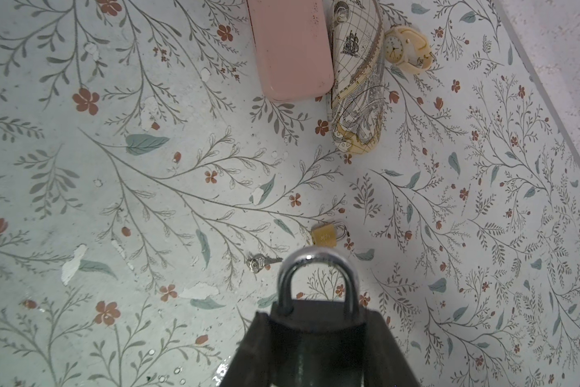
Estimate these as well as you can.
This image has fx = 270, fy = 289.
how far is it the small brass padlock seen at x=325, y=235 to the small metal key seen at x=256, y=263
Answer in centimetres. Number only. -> 7.5
